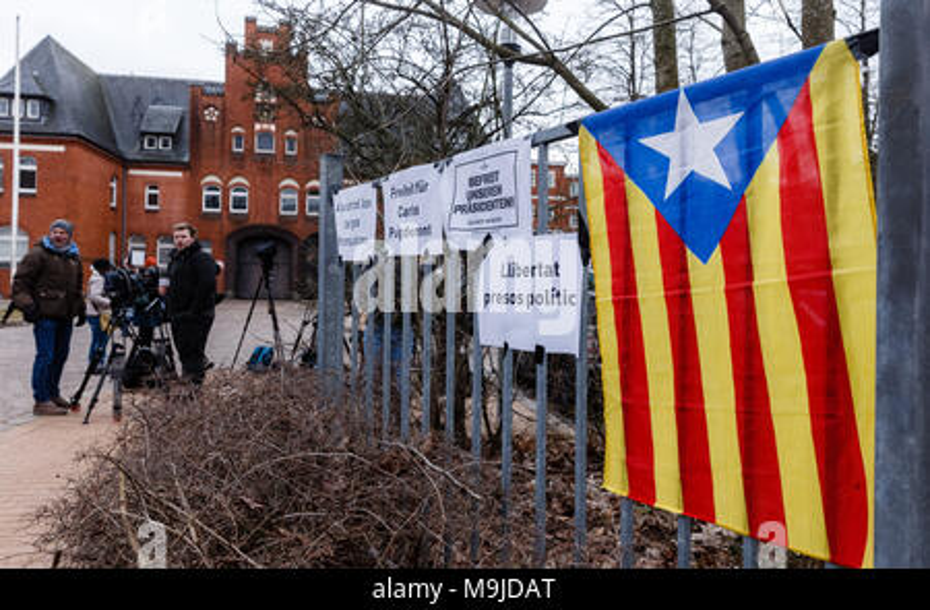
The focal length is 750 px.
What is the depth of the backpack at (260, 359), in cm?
752.0
